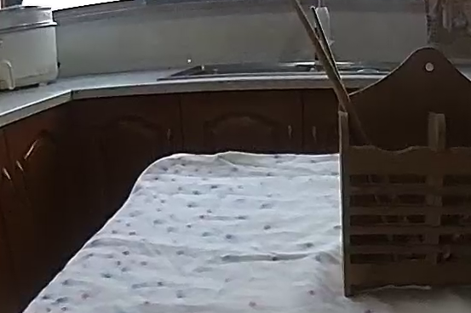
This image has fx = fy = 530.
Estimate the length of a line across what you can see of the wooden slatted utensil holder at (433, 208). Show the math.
Physical size ≈ 19.3 cm
Edge pixels: (436, 50), (439, 286)
Apparent size = √((439 - 436)² + (286 - 50)²) = 236 px
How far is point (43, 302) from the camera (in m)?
0.392
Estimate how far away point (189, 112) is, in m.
1.467
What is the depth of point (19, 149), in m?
1.212
